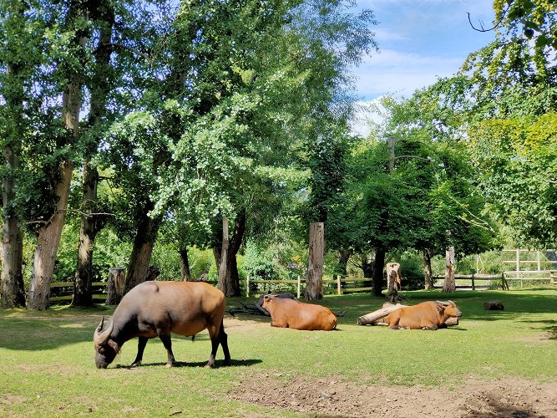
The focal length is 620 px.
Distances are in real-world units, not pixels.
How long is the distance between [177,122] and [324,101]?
12526 mm

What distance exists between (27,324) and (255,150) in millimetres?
8654

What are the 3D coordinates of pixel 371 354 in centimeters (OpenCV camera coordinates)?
(193, 304, 1300)

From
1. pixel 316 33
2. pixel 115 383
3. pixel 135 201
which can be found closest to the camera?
pixel 115 383

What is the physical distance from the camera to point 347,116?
112 feet

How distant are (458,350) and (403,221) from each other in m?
19.8

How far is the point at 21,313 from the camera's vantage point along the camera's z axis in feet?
67.8

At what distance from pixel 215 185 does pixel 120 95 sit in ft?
15.6

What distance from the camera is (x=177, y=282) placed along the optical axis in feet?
35.4

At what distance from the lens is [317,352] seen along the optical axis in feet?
43.5

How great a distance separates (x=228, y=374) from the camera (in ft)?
33.7

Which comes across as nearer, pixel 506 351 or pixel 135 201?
pixel 506 351

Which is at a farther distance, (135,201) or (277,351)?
(135,201)

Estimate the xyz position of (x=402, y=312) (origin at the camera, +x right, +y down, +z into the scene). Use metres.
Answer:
(3.73, 3.09, 18.70)

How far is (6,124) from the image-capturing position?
66.4ft

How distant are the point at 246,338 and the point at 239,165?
612 centimetres

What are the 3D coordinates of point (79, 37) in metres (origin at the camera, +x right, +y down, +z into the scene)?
(-6.99, -6.03, 21.88)

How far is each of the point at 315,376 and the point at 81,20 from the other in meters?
15.2

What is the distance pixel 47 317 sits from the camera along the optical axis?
19.9 meters

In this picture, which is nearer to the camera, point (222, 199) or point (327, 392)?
point (327, 392)

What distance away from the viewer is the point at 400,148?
3799 centimetres

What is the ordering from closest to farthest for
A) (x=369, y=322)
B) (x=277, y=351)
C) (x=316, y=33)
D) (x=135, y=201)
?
(x=277, y=351) → (x=369, y=322) → (x=135, y=201) → (x=316, y=33)

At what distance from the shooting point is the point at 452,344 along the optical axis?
1488cm
